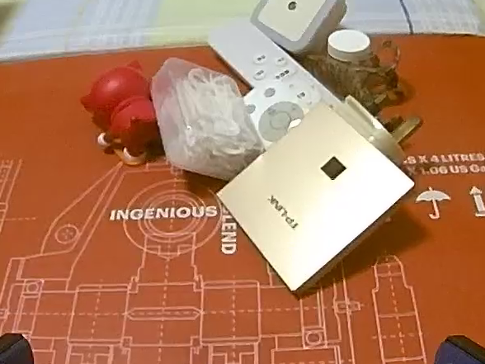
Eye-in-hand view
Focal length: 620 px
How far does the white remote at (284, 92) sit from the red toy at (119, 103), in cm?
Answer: 11.2 centimeters
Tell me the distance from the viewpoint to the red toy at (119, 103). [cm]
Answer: 41.0 centimeters
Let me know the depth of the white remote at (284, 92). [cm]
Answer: 41.4 centimeters
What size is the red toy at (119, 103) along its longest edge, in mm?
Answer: 67 millimeters
